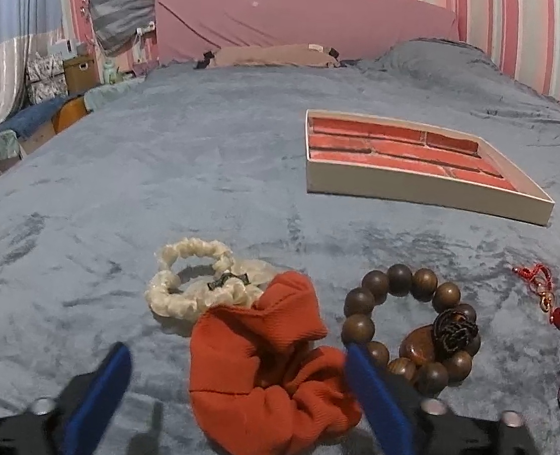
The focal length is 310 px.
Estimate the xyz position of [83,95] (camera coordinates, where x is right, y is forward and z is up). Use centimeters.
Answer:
(-116.8, 150.9, 85.6)

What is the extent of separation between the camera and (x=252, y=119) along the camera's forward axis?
1.823 feet

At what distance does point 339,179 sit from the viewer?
0.994 feet

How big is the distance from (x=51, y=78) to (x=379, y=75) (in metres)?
1.850

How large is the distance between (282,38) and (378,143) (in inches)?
60.48

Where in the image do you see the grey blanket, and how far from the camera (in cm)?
[135,208], 28.8 cm

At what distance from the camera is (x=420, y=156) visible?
0.430 metres

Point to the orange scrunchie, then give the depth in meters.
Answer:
[265,375], 0.121 meters

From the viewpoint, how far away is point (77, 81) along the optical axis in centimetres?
156.2

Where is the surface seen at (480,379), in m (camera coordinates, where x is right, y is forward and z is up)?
(0.127, 0.144, -0.087)

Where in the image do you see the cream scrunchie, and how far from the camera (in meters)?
[190, 279], 0.209 meters

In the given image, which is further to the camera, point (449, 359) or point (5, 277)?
point (5, 277)

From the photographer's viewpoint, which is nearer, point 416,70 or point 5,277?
point 5,277

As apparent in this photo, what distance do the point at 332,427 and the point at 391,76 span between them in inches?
59.99

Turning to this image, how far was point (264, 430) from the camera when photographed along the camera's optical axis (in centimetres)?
9.3

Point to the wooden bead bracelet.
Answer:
(412,325)

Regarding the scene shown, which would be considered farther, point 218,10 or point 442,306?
point 218,10

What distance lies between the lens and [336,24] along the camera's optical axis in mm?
1579

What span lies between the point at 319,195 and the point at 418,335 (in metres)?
0.178

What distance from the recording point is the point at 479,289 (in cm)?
20.2

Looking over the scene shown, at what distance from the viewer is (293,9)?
1537mm
